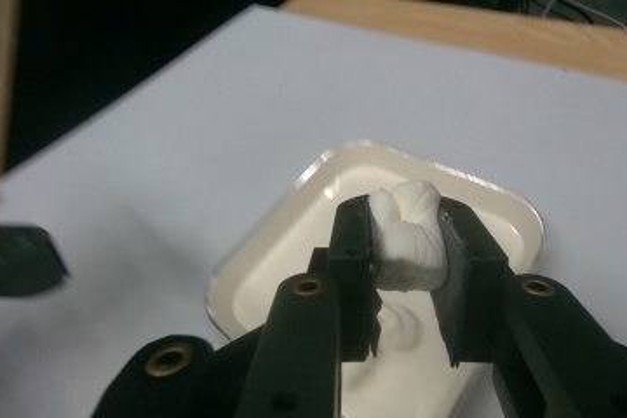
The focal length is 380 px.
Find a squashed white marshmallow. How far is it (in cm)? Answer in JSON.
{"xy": [411, 249], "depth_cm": 9.1}
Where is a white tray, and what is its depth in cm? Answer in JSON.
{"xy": [406, 385], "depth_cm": 17.7}
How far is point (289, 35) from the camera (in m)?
0.424
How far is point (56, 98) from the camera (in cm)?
83.5
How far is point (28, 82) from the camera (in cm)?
78.9
